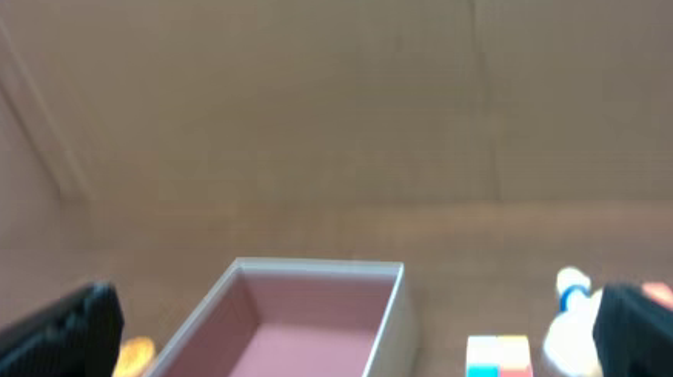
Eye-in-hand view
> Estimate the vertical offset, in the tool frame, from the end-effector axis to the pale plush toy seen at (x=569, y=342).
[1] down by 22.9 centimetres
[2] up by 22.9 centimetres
1
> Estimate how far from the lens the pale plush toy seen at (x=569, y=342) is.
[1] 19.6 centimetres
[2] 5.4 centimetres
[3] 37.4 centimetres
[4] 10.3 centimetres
3
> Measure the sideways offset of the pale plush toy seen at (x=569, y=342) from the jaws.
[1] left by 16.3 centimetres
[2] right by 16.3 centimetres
2
